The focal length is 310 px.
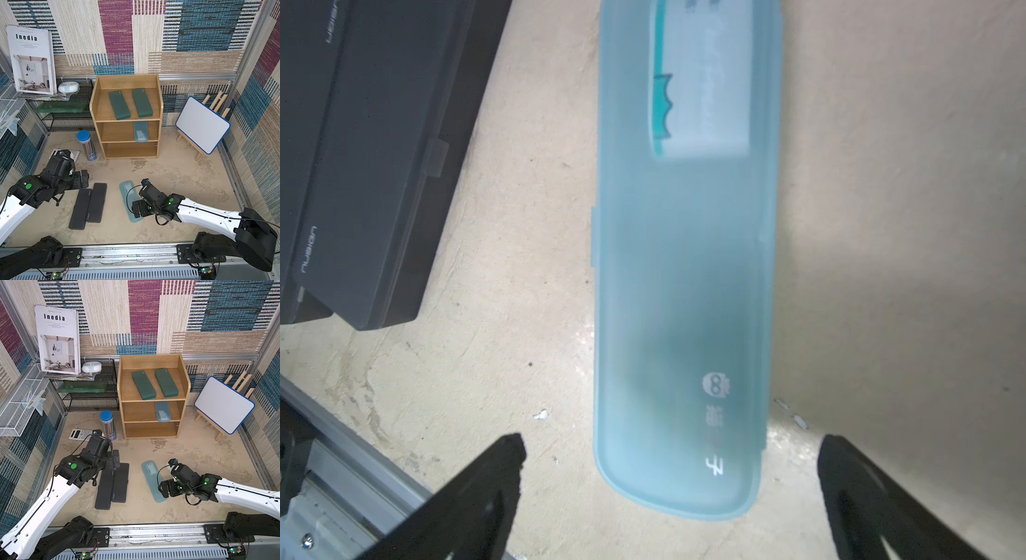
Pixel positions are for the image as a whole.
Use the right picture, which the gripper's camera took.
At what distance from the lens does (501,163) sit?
0.178 m

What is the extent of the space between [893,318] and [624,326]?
10.9 cm

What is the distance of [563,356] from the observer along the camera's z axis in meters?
0.169

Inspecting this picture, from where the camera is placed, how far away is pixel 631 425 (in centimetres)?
14.0

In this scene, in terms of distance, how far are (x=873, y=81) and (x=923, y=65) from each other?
1.7cm

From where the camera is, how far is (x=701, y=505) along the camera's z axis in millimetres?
131

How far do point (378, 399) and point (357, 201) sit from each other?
121mm

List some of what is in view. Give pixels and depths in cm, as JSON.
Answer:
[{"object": "light blue case", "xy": [684, 272], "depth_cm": 13.0}]

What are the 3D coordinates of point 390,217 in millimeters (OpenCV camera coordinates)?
(-137, -31, 172)

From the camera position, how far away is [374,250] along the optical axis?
0.580 ft

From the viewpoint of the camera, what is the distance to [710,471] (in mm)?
129

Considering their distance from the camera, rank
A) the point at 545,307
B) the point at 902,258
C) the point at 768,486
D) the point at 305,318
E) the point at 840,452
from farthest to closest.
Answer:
the point at 305,318 → the point at 545,307 → the point at 768,486 → the point at 902,258 → the point at 840,452

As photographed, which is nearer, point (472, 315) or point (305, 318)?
point (472, 315)

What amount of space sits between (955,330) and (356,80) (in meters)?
0.302

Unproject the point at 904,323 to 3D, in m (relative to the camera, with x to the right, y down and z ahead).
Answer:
(0.098, 0.016, 0.117)

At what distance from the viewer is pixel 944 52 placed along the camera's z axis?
10.9cm

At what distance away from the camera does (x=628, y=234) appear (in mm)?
138

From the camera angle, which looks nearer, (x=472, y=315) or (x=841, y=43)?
(x=841, y=43)
